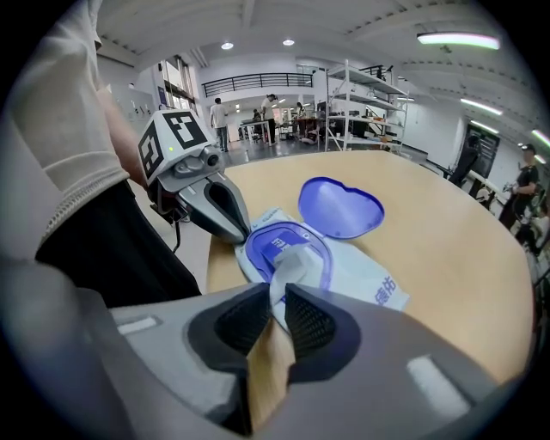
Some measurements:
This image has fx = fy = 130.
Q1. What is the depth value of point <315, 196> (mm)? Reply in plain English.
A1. Point <315, 196> lies at roughly 173 millimeters from the camera.

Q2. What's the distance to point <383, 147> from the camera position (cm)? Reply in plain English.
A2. The distance from the camera to point <383, 147> is 261 centimeters.

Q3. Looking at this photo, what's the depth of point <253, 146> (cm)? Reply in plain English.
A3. Relative to the camera, point <253, 146> sits at a depth of 401 centimeters.

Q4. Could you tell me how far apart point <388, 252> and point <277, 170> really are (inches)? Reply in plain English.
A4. Point <388, 252> and point <277, 170> are 16 inches apart.

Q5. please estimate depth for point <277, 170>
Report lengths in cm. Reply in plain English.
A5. In this image, the depth of point <277, 170> is roughly 45 centimeters.

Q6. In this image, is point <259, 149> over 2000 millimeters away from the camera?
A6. yes

